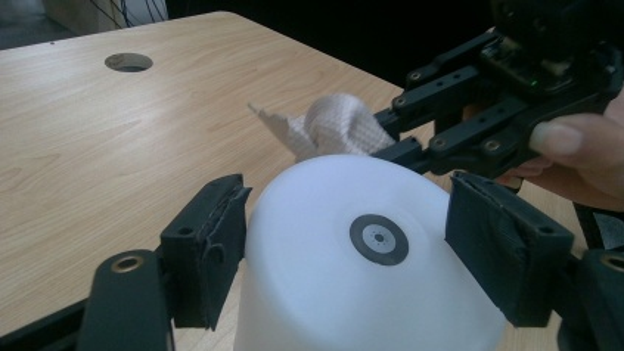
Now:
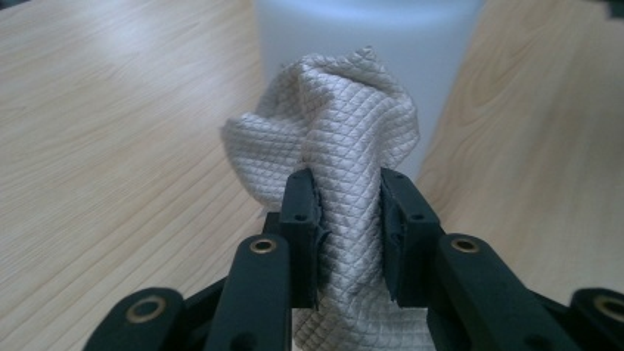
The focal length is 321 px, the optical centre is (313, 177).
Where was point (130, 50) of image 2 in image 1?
[49, 151]
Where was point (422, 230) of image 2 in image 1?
on the gripper
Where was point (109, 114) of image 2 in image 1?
[3, 246]
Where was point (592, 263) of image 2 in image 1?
out of view
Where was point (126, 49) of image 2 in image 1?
[43, 148]
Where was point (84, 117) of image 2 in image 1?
out of view
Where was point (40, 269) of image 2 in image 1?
out of view
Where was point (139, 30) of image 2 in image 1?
[65, 122]
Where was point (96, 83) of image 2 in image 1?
out of view
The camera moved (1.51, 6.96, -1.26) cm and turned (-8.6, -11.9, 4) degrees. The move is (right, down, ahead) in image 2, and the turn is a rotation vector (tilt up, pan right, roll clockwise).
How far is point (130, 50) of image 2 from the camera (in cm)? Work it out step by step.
Match in image 1: (49, 151)
Lens distortion: small
Without the rotation = (49, 151) rotated by (8.6, 11.9, -4) degrees = (140, 123)
Disparity in y = 123 - 50 = 73 px
Pixels from centre = 123 - 177 = -54 px
Depth = (focal length * move down - pixels from centre * move ahead) / disparity = (321 * 6.96 - (-54) * (-1.26)) / 73 = (2234.16 - 68.04) / 73 = 2166.12 / 73 = 29.7 cm
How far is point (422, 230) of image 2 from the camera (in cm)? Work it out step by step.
Match in image 1: it moves with the camera, so can't triangulate
Depth by eye ≈ 7.1 cm
